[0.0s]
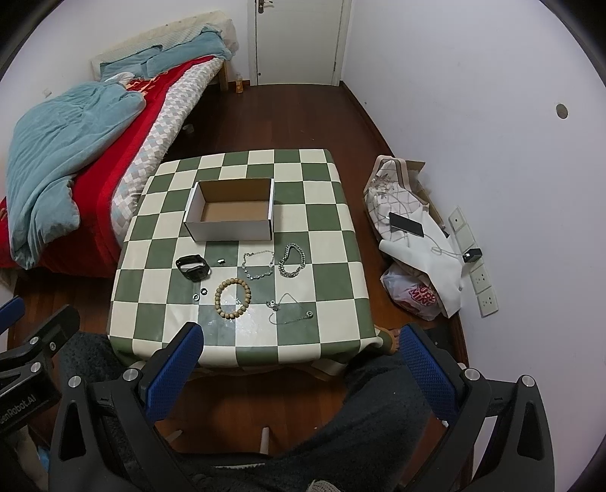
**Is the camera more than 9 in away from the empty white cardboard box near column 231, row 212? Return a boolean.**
true

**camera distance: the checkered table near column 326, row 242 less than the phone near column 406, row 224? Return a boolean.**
true

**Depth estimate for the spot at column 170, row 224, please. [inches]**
It's roughly 19.5 in from the lens.

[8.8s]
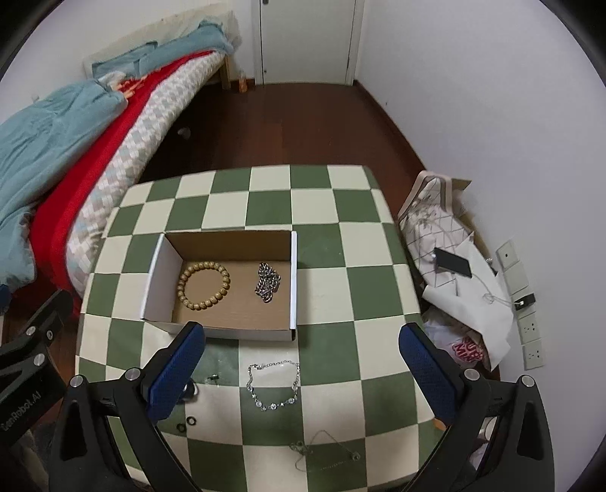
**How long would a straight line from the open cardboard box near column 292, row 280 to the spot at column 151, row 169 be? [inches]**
roughly 51.3 in

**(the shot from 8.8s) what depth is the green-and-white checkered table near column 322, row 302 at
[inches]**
The depth is 12.0 in.

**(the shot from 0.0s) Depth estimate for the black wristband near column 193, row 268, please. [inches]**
The depth is 16.3 in.

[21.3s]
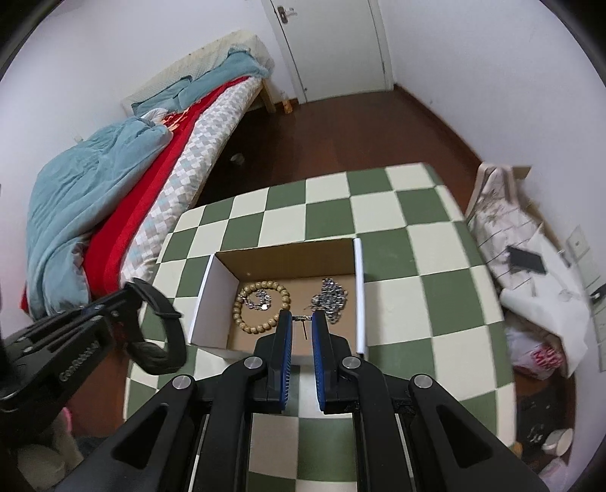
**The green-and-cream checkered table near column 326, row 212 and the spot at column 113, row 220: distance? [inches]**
Close to 23.4 in.

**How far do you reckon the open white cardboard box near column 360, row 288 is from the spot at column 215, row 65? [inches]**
I'd say 85.7 in.

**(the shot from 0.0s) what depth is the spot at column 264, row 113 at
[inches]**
Roughly 61.5 in from the viewpoint.

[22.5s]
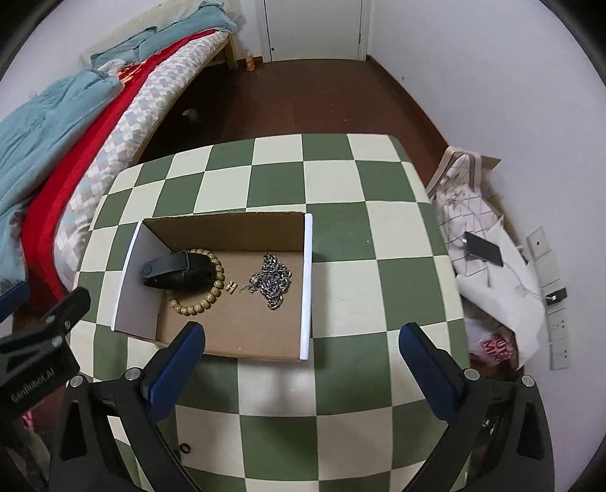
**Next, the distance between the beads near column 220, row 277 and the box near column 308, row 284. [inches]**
Roughly 4.6 in.

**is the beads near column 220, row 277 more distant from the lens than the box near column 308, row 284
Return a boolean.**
true

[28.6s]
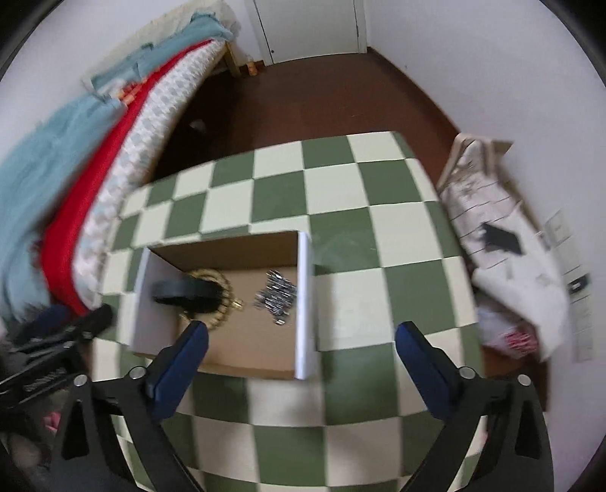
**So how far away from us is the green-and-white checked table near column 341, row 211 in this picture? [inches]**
Maybe 10.8 in.

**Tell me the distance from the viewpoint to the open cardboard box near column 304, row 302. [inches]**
Depth: 6.6 in.

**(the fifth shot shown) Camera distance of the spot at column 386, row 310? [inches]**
Somewhere near 8.7 in.

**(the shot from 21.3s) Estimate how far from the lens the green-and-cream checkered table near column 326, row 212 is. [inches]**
Roughly 14.2 in from the viewpoint.

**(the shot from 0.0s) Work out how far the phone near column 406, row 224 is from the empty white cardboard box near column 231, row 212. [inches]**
About 25.6 in.

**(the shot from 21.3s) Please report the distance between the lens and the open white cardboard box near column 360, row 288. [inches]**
The open white cardboard box near column 360, row 288 sits about 7.9 in away.

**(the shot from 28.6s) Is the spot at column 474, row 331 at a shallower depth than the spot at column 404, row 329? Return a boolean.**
false

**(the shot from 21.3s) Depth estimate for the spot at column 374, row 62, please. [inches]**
It's about 57.1 in away.

